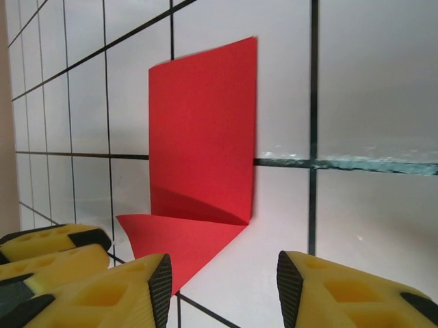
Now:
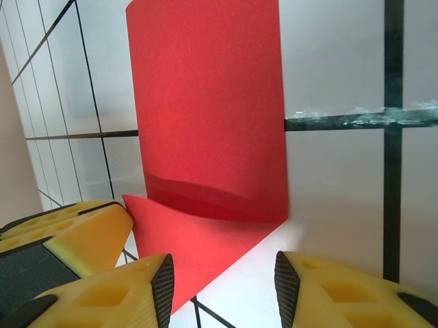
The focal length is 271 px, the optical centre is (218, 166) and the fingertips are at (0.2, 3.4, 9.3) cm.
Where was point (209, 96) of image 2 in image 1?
[207, 138]
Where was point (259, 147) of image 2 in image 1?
[237, 175]
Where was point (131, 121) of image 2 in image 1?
[141, 147]
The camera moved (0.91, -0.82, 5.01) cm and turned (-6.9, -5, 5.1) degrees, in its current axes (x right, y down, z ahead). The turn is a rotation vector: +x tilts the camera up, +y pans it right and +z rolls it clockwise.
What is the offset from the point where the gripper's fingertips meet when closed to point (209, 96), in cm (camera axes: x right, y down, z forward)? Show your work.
Match in image 1: (207, 138)
Lens distortion: small
Without the rotation = (207, 138) rotated by (6.9, 5, -5.1) degrees = (227, 105)
Disparity in x = 227 - 209 = 18 px
Pixels from centre = 227 - 218 = 9 px
Depth = (focal length * move right - pixels from centre * move ahead) / disparity = (271 * 0.91 - 9 * 5.01) / 18 = (246.61 - 45.09) / 18 = 201.52 / 18 = 11.2 cm
Right of the camera = (x - centre x) * depth / focal length = (209 - 218) * 11.2 / 271 = -0.4 cm
Down from the camera = (y - centre y) * depth / focal length = (96 - 166) * 11.2 / 271 = -2.9 cm
From the fingertips = (right, down, depth) - fingertips = (-0.4, -2.9, 11.2) - (0.2, 3.4, 9.3) = (-0.6, -6.3, 1.9) cm
Between the fingers? no
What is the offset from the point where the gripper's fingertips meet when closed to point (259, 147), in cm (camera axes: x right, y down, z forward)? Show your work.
Match in image 1: (237, 175)
Lens distortion: small
Without the rotation = (237, 175) rotated by (6.9, 5, -5.1) degrees = (260, 139)
Disparity in y = 139 - 147 = -8 px, too small to triangulate
Depth: about 9.8 cm
Right of the camera = (x - centre x) * depth / focal length = (259 - 218) * 9.8 / 271 = 1.5 cm
Down from the camera = (y - centre y) * depth / focal length = (147 - 166) * 9.8 / 271 = -0.7 cm
From the fingertips = (right, down, depth) - fingertips = (1.5, -0.7, 9.8) - (0.2, 3.4, 9.3) = (1.3, -4.1, 0.5) cm
Between the fingers? no
